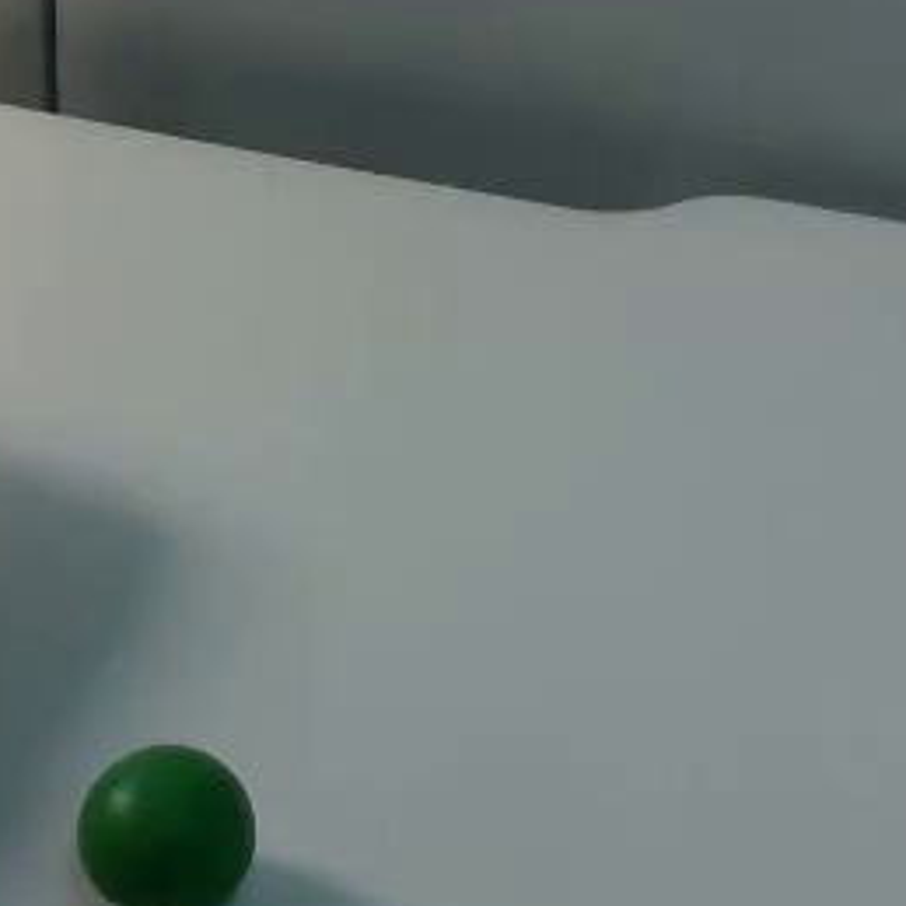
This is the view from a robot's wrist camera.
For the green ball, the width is 4.3 centimeters.
